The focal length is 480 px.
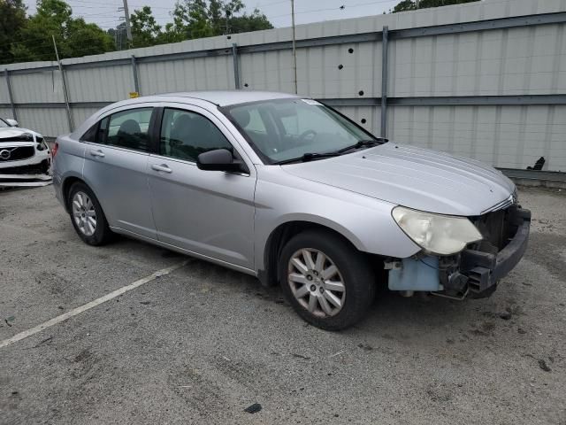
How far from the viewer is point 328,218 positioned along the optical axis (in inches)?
123

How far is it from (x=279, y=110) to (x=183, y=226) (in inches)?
52.0

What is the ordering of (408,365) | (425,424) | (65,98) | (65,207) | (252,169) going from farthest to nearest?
(65,98)
(65,207)
(252,169)
(408,365)
(425,424)

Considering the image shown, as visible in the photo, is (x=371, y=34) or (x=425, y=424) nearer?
(x=425, y=424)

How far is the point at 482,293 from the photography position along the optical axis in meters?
3.07

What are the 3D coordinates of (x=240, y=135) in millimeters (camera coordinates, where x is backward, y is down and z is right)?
(-3758, -605, -328)

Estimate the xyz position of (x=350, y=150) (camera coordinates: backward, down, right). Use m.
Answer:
(-4.04, -0.52, 0.57)

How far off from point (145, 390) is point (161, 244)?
186cm

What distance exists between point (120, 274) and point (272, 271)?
176 cm

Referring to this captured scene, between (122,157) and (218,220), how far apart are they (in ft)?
4.67

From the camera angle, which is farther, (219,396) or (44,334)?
(44,334)

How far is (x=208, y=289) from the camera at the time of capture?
421 cm

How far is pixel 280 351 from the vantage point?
127 inches

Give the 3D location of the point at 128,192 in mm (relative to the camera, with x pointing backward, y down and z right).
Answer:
(-4590, -190, -1473)

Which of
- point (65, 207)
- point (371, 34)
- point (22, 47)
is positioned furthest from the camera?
point (22, 47)

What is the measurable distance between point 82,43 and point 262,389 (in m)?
39.5

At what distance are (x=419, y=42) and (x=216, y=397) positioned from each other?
22.5 ft

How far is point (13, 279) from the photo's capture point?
4613mm

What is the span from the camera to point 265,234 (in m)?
3.53

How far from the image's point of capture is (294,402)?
107 inches

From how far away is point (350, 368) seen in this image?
3.01 meters

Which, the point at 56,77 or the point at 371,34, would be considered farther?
the point at 56,77

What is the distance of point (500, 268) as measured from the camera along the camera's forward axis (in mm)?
3057
